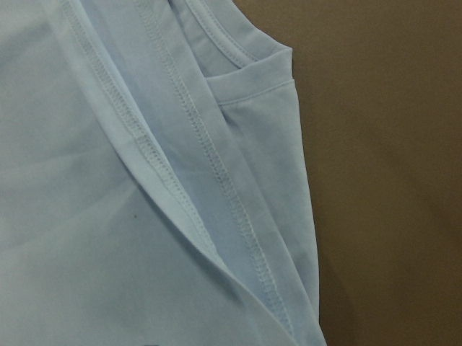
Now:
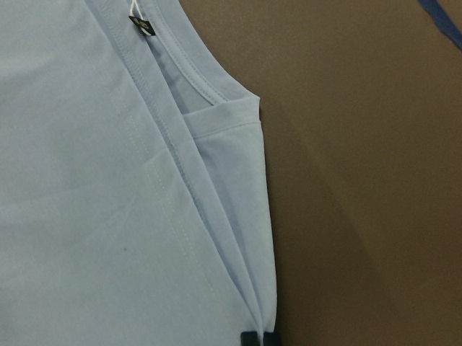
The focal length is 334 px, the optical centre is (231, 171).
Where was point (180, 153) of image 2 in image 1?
[203, 122]
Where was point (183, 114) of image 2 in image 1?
[207, 78]
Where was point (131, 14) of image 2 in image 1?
out of view
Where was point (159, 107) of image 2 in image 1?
[180, 69]
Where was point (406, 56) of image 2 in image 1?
out of view
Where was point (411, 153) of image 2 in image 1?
out of view
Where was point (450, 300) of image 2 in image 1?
out of view
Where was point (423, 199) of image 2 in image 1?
out of view
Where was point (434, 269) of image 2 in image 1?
out of view
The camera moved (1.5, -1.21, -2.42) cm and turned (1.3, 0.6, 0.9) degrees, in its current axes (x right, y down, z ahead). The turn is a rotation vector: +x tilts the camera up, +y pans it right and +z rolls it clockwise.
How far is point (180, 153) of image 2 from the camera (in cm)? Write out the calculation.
Match in image 1: (203, 122)
Lens distortion: small
Corrected for the turn = (203, 122) rotated by (-1.3, -0.6, -0.9) degrees = (199, 130)
Disparity in y = 130 - 153 = -23 px
Pixels from centre = 130 - 171 = -41 px
Depth = (focal length * move down - pixels from centre * move ahead) / disparity = (334 * (-1.21) - (-41) * (-2.42)) / (-23) = (-404.14 - 99.22) / (-23) = -503.36 / (-23) = 21.9 cm
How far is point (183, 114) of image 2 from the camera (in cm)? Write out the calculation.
Match in image 1: (207, 78)
Lens distortion: small
Corrected for the turn = (207, 78) rotated by (-1.3, -0.6, -0.9) degrees = (202, 86)
Disparity in y = 86 - 114 = -28 px
Pixels from centre = 86 - 171 = -85 px
Depth = (focal length * move down - pixels from centre * move ahead) / disparity = (334 * (-1.21) - (-85) * (-2.42)) / (-28) = (-404.14 - 205.7) / (-28) = -609.84 / (-28) = 21.8 cm
